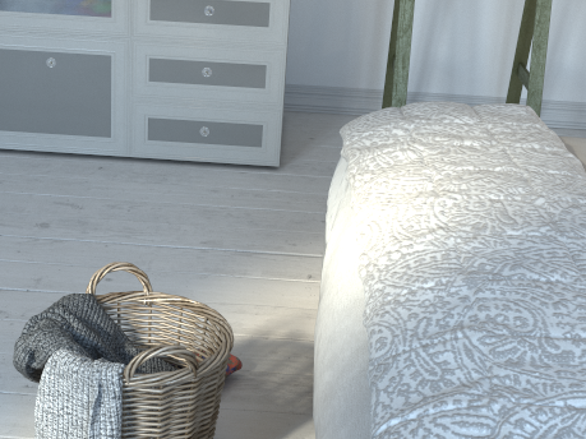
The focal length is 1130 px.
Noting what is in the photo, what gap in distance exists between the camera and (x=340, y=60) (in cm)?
421

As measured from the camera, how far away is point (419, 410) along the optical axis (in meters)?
1.16

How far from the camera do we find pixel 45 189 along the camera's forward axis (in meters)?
3.29

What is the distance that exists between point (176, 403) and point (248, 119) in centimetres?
183

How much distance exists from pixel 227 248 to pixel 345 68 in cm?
145

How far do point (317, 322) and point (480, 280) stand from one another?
1.11 ft

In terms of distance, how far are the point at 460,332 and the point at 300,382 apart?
1.09 meters

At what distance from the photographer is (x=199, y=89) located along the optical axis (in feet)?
11.5

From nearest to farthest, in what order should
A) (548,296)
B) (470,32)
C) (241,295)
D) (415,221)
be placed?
1. (548,296)
2. (415,221)
3. (241,295)
4. (470,32)

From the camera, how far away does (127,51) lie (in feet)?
11.3

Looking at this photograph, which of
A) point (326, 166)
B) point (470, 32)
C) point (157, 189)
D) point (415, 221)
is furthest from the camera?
point (470, 32)

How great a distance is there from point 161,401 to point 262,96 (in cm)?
185

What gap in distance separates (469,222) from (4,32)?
224cm

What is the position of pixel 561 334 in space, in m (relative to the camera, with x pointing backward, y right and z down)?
(-1.28, 0.30, 0.13)

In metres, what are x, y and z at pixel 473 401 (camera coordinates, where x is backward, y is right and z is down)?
(-1.15, 0.18, 0.18)

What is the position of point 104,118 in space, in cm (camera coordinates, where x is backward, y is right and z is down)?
(-353, -59, -32)

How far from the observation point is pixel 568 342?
4.11 feet

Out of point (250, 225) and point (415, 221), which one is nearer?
point (415, 221)

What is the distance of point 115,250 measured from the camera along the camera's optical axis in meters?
2.91

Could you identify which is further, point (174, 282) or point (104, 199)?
point (104, 199)

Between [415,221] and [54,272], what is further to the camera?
[54,272]

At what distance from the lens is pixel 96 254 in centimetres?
288

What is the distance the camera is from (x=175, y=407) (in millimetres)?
1798
